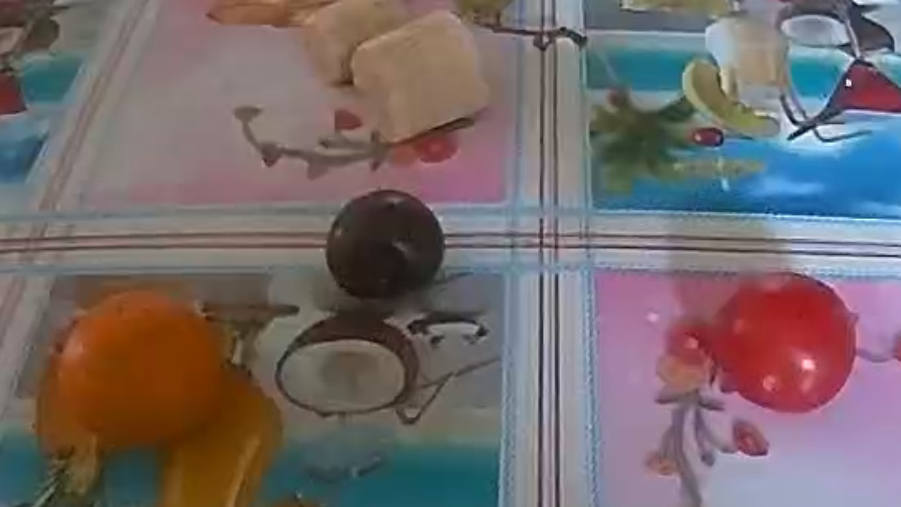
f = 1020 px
Prompt: Would you mind estimating how wide the red fruit seen at [779, 333] is?
A) 2.4 inches B) 4.4 inches C) 1.3 inches
Response: C)

Prompt: Tell me the distance between the round orange citrus fruit seen at [134, 370] and the red fruit seen at [779, 333].
A) 5.6 inches B) 9.2 inches
Response: A)

